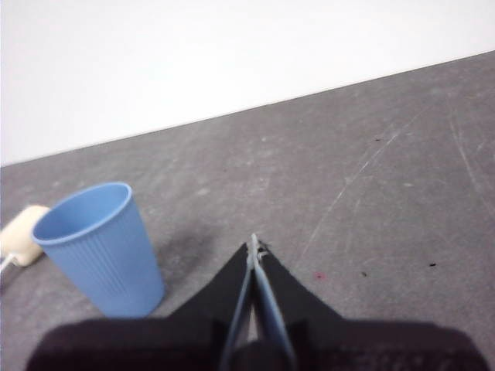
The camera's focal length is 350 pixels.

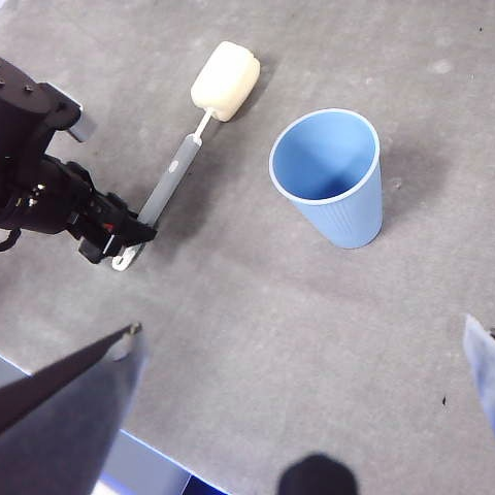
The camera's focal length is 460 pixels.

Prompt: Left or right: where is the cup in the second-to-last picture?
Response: left

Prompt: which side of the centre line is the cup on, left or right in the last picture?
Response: right

